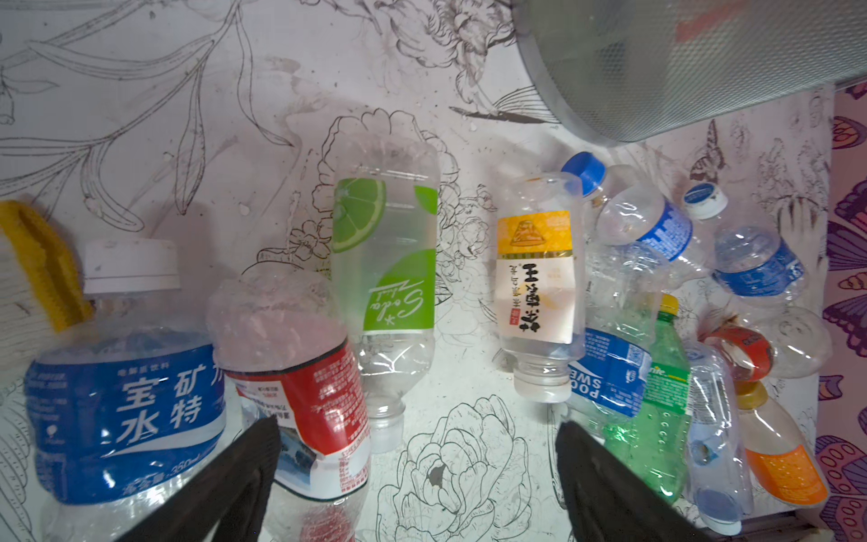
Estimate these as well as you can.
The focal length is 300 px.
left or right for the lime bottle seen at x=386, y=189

left

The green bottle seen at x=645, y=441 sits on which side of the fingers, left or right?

right

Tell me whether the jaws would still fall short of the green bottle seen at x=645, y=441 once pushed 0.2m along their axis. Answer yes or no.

no

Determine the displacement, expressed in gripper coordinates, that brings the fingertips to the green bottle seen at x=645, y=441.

right by 18.6cm, then down by 14.4cm, then forward by 9.8cm

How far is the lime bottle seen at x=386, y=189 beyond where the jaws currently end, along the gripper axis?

9.4cm

